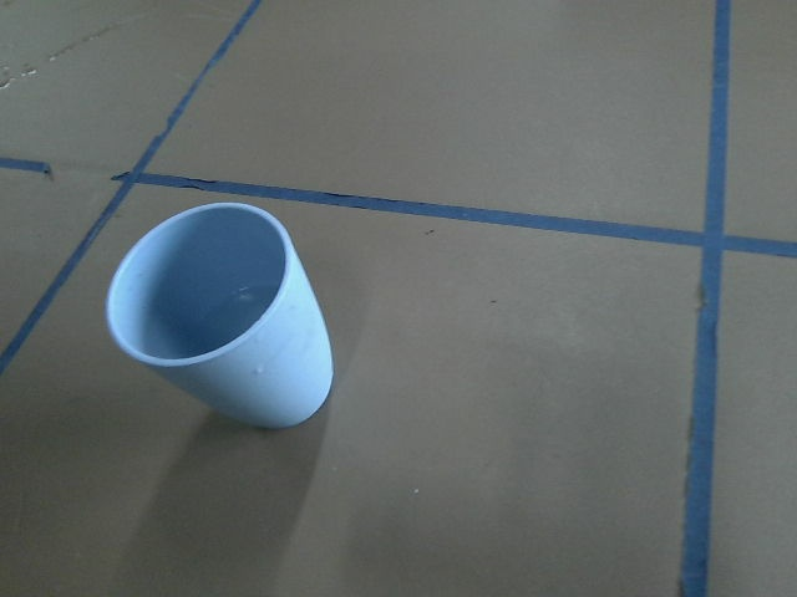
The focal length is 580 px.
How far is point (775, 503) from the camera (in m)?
0.247
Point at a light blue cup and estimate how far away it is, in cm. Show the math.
Pixel: (212, 305)
Endpoints: (135, 245), (332, 367)
Size in the image = √((332 − 135)² + (367 − 245)²) = 232 px
Actual size ≈ 11.1 cm
Distance from the camera = focal length × actual size ÷ size in the image = 580 × 11.1 ÷ 232 = 27.8 cm
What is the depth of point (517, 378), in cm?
29.9
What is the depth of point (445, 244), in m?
0.353
